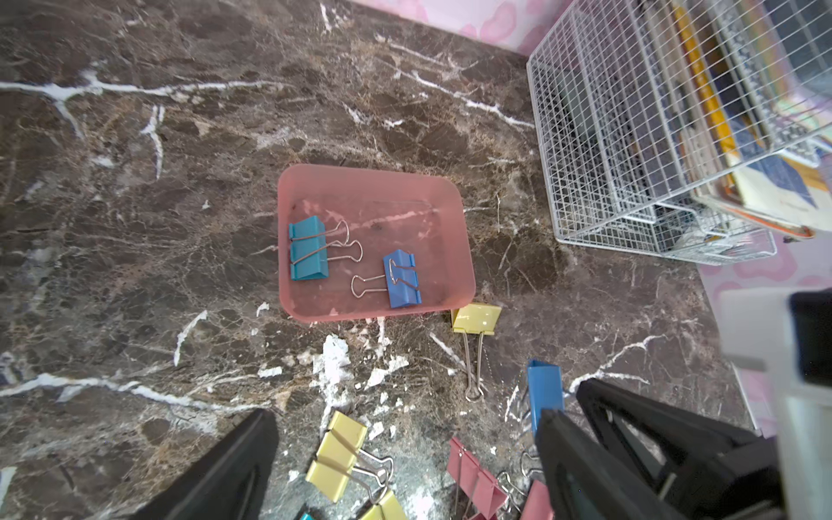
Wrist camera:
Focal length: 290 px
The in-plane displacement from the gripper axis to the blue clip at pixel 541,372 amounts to 10.7 cm right and 9.1 cm down.
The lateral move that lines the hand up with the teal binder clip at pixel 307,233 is 9.1 cm left.
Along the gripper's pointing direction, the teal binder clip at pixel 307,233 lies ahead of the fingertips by 18.8 cm.
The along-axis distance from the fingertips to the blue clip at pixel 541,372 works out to 10.5 cm.
